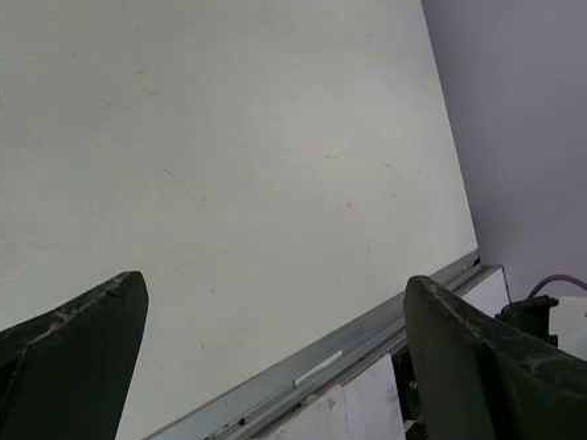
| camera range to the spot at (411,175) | 64.2 centimeters |
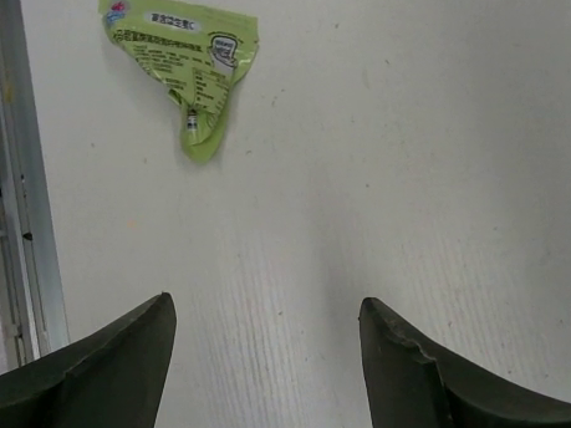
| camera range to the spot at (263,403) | 26.6 centimeters |
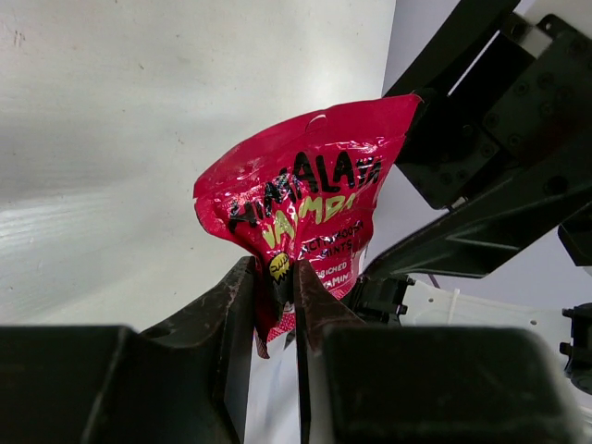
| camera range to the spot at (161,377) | 4.5 centimeters |
